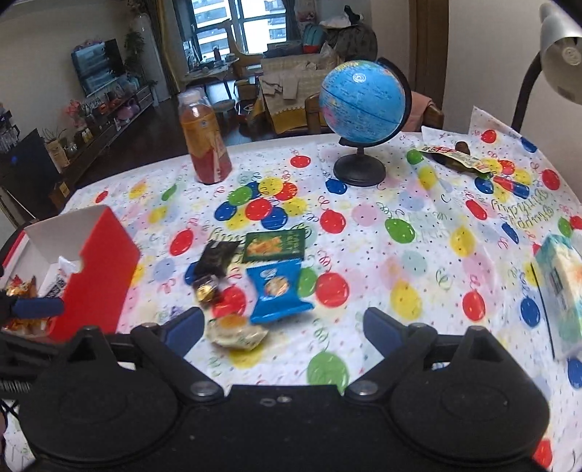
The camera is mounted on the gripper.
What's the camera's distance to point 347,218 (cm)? 39.8 cm.
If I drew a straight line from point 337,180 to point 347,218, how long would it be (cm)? I'd say 10.3 cm.
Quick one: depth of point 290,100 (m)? Estimated at 1.747 m.
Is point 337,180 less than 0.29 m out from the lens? nope
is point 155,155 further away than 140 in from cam nope
